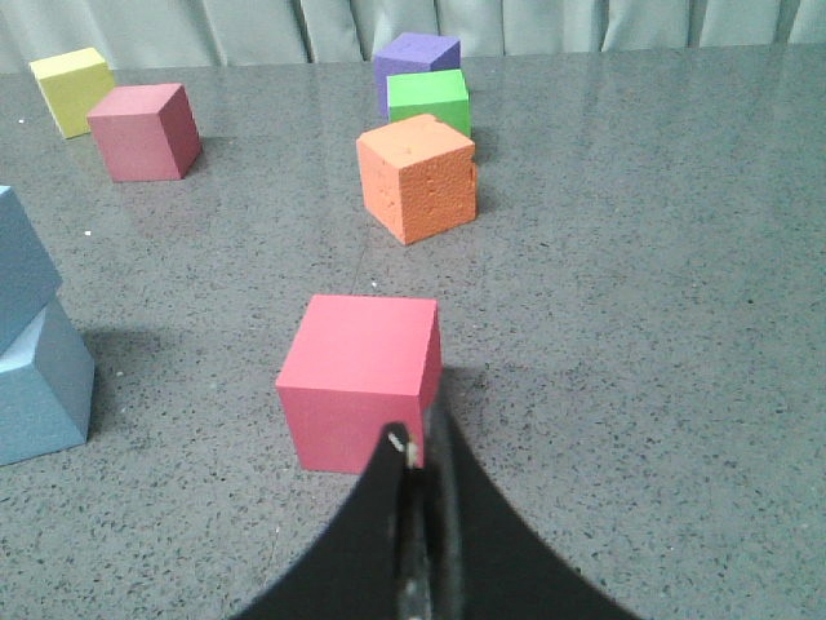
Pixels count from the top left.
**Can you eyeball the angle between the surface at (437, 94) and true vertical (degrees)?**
About 88°.

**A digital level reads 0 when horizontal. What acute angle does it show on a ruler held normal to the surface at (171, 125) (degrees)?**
About 2°.

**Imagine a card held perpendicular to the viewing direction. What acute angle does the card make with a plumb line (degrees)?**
About 41°.

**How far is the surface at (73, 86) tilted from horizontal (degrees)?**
About 89°.

